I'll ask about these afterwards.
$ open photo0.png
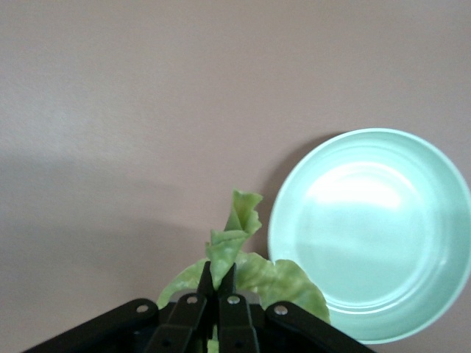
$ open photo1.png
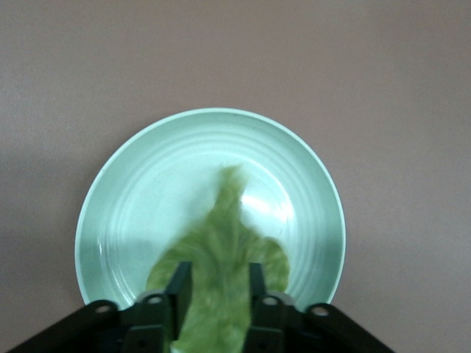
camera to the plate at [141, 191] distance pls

218 millimeters

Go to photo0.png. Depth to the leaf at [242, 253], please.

159 millimeters

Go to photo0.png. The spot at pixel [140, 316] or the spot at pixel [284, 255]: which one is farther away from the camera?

the spot at pixel [284, 255]

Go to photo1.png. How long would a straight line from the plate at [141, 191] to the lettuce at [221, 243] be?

73 millimeters

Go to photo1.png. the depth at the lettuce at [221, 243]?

216 millimeters

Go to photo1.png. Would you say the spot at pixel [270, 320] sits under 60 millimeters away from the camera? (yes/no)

no

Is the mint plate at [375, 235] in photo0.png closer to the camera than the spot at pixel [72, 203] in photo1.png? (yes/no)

no

